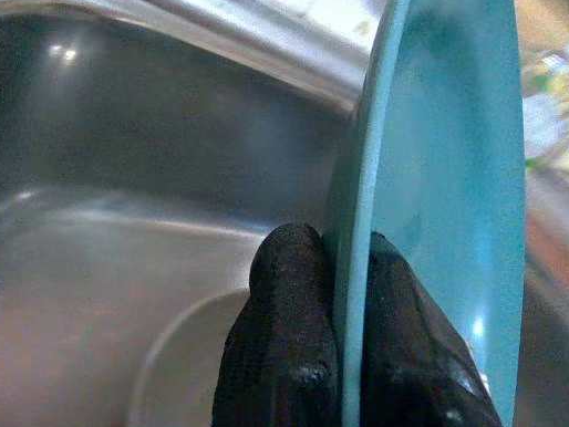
Question: Give the depth of the surface at [371, 290] relative to the camera. [centimeters] Answer in JSON.
Answer: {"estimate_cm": 6.9}

Question: I want to know how far the surface at [258, 95] is from the camera. [centimeters] Answer in JSON.
Answer: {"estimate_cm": 31.4}

Question: Depth to the surface at [296, 19], please. [centimeters] Answer in JSON.
Answer: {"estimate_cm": 37.3}

Question: Is the surface at [30, 407] in excess of 10 centimeters from the lens? Answer in JSON.
Answer: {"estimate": true}

Question: The surface at [388, 259] — depth in centimeters? Answer in JSON.
Answer: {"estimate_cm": 7.4}

Question: how about the surface at [465, 125], is it farther than 30 centimeters from the camera
Answer in JSON.
Answer: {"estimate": false}

Question: I'd like the distance from the camera to the surface at [507, 97]. [centimeters] Answer in JSON.
Answer: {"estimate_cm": 20.4}

